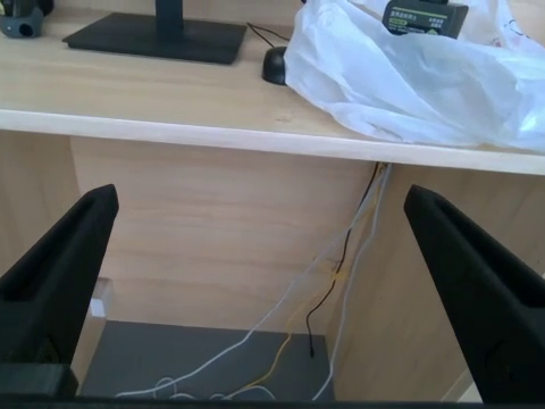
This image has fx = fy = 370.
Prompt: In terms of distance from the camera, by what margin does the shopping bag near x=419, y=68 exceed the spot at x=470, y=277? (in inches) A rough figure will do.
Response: 8 inches

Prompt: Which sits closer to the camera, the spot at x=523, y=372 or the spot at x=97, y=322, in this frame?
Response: the spot at x=523, y=372

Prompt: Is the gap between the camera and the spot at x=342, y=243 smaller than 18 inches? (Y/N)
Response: N

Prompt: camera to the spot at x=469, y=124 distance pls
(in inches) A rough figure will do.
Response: 11 inches

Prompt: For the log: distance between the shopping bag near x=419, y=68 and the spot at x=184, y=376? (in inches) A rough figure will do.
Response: 41 inches

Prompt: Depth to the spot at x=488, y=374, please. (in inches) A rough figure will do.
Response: 4 inches

